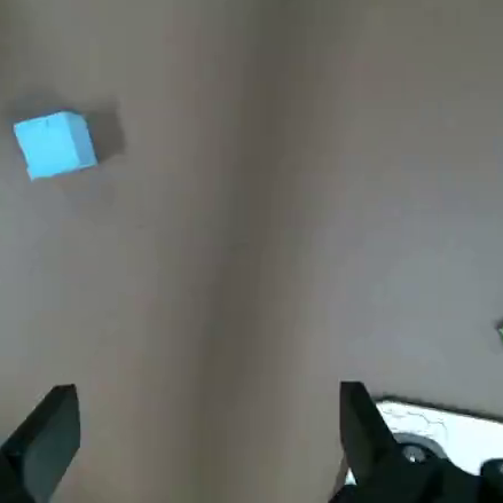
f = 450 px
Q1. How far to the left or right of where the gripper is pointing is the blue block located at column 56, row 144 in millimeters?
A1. Left: 190mm

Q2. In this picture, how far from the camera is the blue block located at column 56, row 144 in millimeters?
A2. Approx. 482mm

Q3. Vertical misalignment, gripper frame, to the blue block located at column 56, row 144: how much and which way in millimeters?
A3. Up: 109mm

